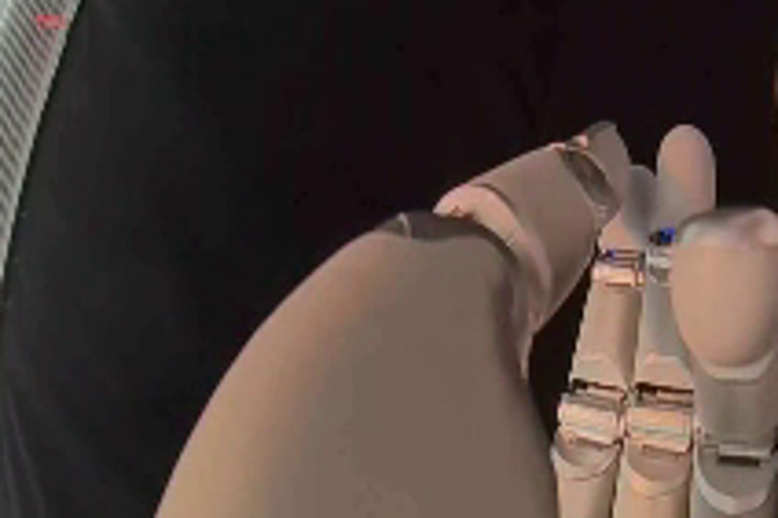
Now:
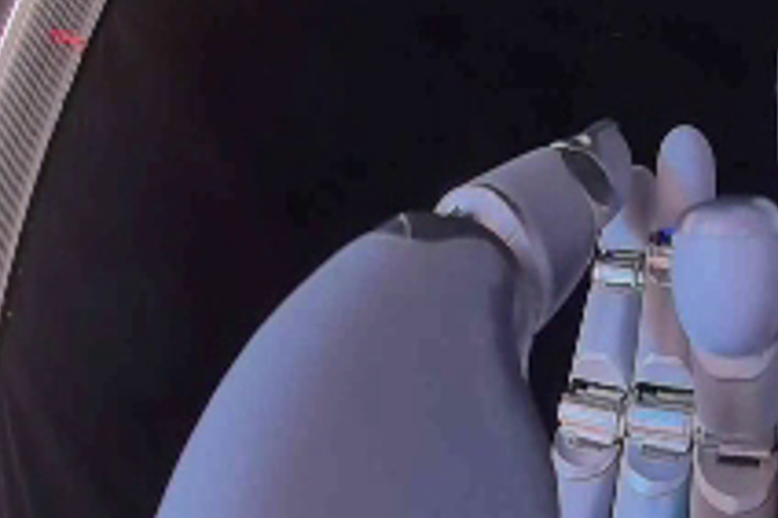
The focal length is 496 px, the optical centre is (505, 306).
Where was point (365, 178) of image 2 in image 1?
[358, 122]
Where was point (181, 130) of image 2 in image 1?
[171, 99]
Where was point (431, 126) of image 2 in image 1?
[422, 64]
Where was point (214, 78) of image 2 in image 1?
[202, 44]
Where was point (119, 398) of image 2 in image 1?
[123, 374]
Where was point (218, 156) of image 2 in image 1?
[209, 119]
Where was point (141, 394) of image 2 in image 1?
[145, 367]
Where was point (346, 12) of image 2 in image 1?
out of view
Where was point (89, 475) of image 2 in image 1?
[98, 456]
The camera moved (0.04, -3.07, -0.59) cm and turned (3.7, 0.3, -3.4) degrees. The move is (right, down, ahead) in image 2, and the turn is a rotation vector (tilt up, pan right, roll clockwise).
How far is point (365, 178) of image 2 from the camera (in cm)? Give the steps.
Same point in image 1: (358, 122)
Lens distortion: too large to triangulate
Depth ≈ 67.9 cm
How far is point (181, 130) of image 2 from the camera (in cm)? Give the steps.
Same point in image 1: (171, 99)
Lens distortion: too large to triangulate
Depth ≈ 79.2 cm
